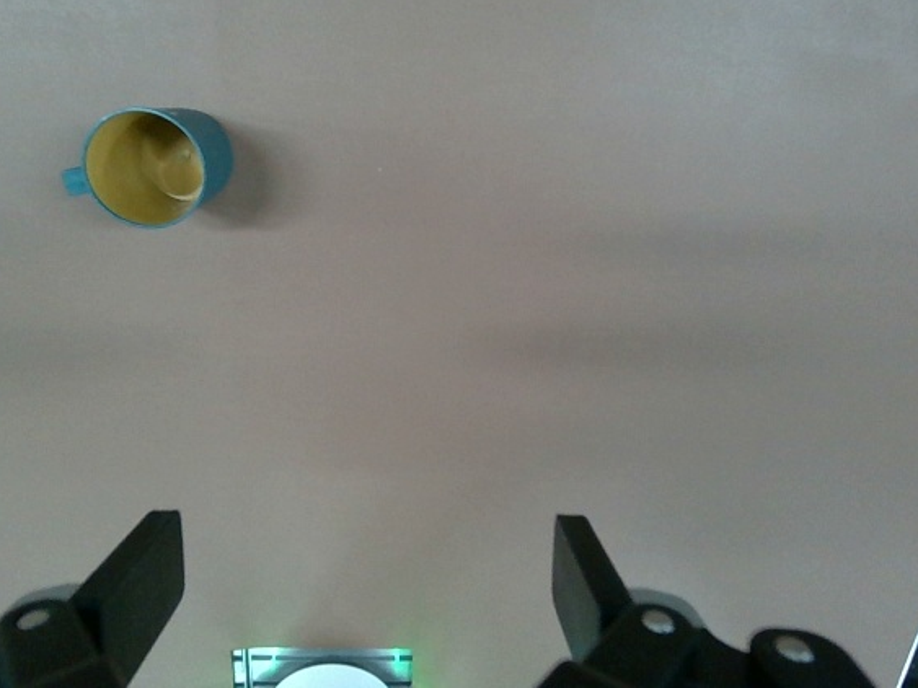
Moving the handle seen at (74, 178) away from the photo's centre by pulling: which side is the puller on, left or right?
Options: right | left
left
If the image were rotated 180 degrees, which side would the handle seen at (74, 178) be on, right or left?
Options: right | left
right
If the gripper is at the image centre, which way, right or left, must it move in the image to get away from the cup seen at (157, 162)?
Options: right | left
right
